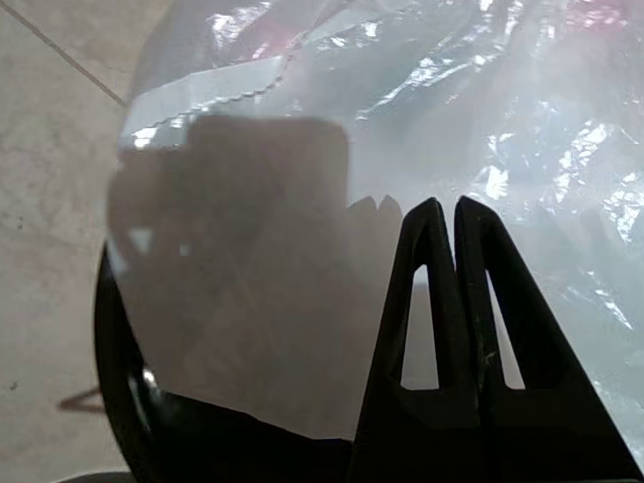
In camera coordinates, the point at (52, 116) has a depth of forty-seven centimetres.
Taking depth into account, the point at (86, 442) and the point at (117, 31) are thirty-three centimetres apart.
In this image, the depth of the point at (121, 14) is roughly forty-seven centimetres.
